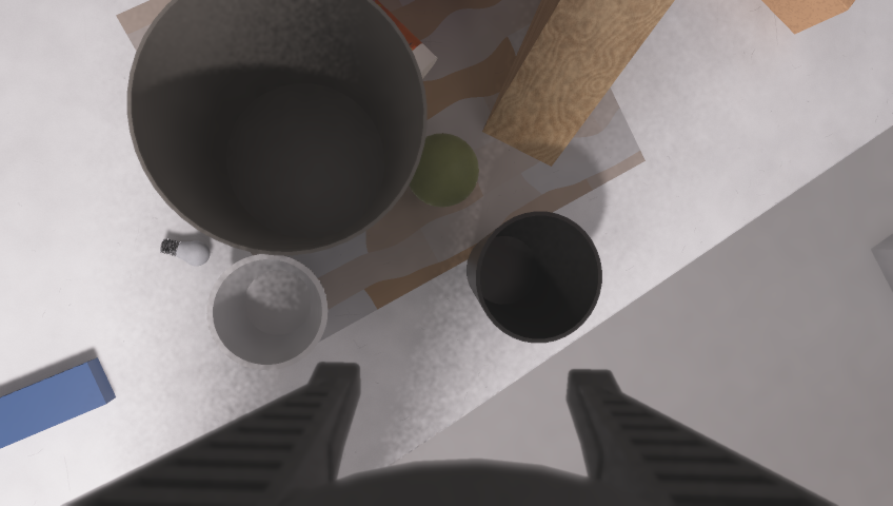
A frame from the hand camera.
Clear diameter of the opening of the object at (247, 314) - 72 millimeters
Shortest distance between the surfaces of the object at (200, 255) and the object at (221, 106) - 37 millimeters
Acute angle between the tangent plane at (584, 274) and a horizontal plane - 82 deg
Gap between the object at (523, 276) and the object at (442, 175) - 33 millimeters
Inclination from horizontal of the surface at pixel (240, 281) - 77 deg
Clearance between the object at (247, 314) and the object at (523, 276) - 102 millimeters
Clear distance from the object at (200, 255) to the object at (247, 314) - 30 millimeters
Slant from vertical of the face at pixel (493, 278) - 90 deg
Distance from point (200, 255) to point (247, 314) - 57 millimeters
